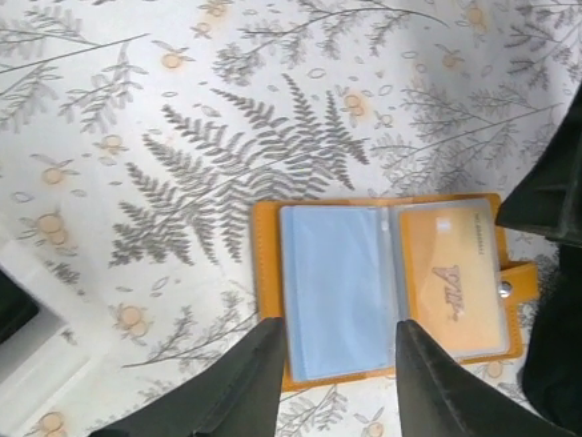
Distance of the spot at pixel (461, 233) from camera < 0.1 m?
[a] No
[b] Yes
[a] No
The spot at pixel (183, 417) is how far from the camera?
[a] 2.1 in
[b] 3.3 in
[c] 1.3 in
[b] 3.3 in
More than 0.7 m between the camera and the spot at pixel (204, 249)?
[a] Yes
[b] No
[b] No
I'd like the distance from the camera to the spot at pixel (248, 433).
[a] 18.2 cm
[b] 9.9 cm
[b] 9.9 cm
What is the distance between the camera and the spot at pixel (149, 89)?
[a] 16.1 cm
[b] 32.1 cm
[b] 32.1 cm
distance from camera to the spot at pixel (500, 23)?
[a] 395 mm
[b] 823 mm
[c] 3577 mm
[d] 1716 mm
[a] 395 mm
